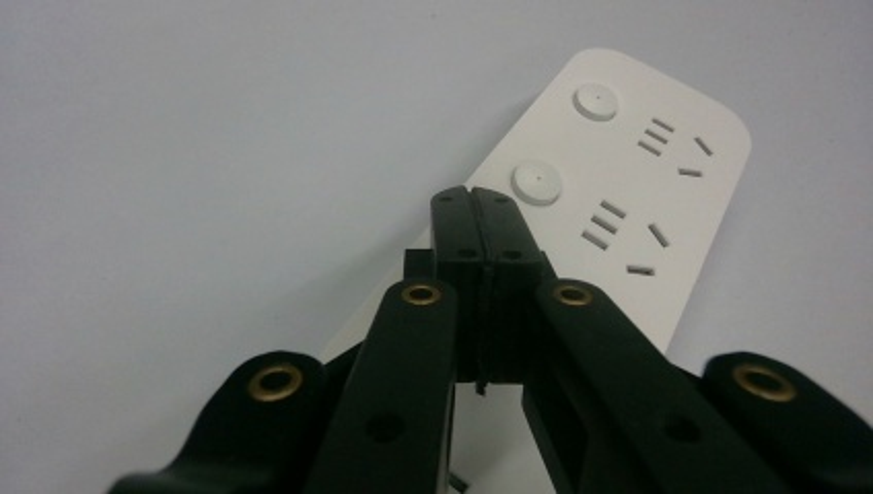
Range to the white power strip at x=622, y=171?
137 mm
